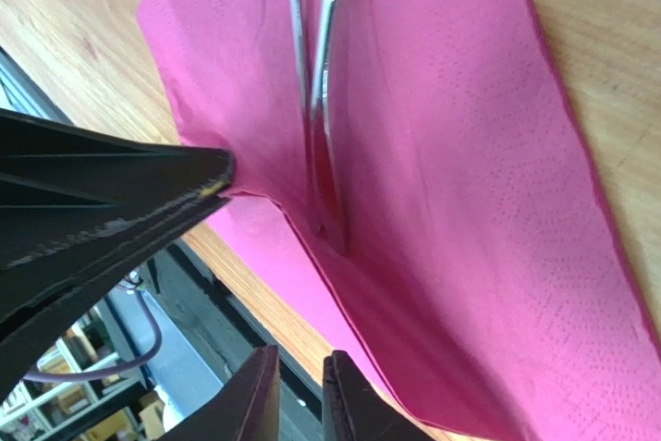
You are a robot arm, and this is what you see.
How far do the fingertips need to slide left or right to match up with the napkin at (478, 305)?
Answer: It's 5.3 cm right.
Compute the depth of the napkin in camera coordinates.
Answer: It's roughly 17.4 cm from the lens.
